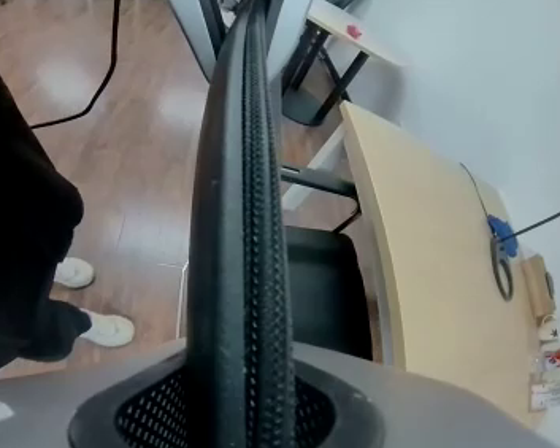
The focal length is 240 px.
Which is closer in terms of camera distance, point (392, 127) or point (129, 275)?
point (392, 127)

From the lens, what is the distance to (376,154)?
0.548 metres

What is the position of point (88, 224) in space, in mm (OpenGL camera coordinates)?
(-830, -6, -833)

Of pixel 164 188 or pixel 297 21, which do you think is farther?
pixel 164 188

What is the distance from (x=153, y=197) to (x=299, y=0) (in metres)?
1.098

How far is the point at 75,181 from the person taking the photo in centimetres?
86.6

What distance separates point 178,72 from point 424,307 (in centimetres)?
194.5

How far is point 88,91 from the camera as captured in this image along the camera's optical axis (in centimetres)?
107.8

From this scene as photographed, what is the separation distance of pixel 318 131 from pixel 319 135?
54 millimetres

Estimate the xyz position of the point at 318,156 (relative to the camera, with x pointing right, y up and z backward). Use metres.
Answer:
(0.127, 0.219, -0.772)

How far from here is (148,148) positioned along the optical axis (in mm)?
1118

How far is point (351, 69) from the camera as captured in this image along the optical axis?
1.571 m

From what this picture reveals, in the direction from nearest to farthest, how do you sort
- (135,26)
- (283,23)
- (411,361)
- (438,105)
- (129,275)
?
(283,23) → (411,361) → (129,275) → (438,105) → (135,26)

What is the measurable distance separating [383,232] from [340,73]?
8.583 ft

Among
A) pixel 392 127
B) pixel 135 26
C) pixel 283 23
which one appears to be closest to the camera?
pixel 283 23

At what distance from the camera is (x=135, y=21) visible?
1588 millimetres

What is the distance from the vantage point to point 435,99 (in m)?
1.394

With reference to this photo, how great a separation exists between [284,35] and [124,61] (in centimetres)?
195.1

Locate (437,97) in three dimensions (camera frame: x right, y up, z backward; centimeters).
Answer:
(106.7, 81.2, -138.0)

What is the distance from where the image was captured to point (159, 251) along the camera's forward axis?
3.099 feet

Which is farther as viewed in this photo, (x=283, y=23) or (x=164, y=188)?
(x=164, y=188)

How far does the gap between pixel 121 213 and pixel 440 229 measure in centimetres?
116.5

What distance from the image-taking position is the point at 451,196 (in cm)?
66.3
